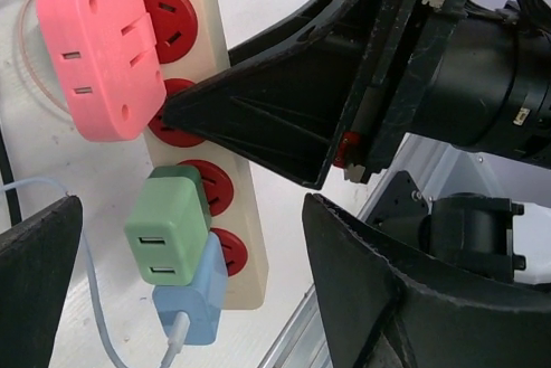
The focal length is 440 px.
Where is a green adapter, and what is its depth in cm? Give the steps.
Pixel: (167, 230)
Opposite edges: (166, 177), (166, 284)
Size in the image = 284 − 177 = 107 px
True size ≈ 4.9 cm
Distance = focal length × true size ÷ size in the image = 440 × 4.9 ÷ 107 = 20.1 cm
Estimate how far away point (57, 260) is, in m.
0.12
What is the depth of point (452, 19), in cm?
14.8
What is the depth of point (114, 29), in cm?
15.7
